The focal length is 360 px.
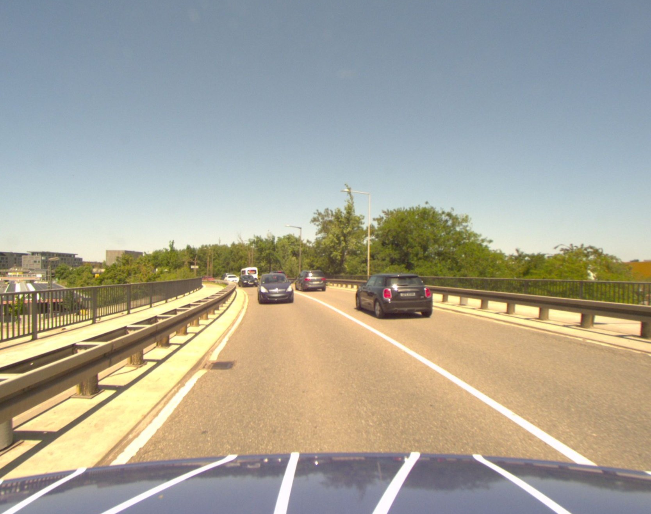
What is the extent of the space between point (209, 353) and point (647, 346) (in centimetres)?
836

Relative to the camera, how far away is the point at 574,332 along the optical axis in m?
8.70

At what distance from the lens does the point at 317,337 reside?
8.64 metres

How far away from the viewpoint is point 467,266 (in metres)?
33.0

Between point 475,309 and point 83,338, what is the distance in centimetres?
1237

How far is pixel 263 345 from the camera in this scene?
26.1ft

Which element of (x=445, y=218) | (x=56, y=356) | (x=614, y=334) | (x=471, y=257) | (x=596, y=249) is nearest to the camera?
(x=56, y=356)

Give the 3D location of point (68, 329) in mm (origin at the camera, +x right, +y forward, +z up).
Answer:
(-5986, 7730, -1696)

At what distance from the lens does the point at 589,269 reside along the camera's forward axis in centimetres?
3744

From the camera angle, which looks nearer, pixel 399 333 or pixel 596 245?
pixel 399 333

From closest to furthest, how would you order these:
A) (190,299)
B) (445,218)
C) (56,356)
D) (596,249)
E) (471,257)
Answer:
(56,356) < (190,299) < (471,257) < (445,218) < (596,249)

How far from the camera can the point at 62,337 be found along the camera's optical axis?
7.64 meters

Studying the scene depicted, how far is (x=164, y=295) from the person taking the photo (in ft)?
50.9

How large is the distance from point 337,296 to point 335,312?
26.3ft

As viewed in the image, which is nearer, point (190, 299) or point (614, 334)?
point (614, 334)

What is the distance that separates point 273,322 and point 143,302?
519 cm

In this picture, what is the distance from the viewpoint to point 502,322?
10479 mm

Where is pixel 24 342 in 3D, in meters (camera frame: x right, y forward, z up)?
(-6.42, 6.96, -1.81)

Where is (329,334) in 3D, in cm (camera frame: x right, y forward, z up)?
(8, 920, -202)

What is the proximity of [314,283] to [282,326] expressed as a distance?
14.4m

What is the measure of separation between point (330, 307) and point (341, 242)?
85.5 ft

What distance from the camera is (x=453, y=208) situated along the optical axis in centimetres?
3592

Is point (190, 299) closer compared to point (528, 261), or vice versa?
point (190, 299)
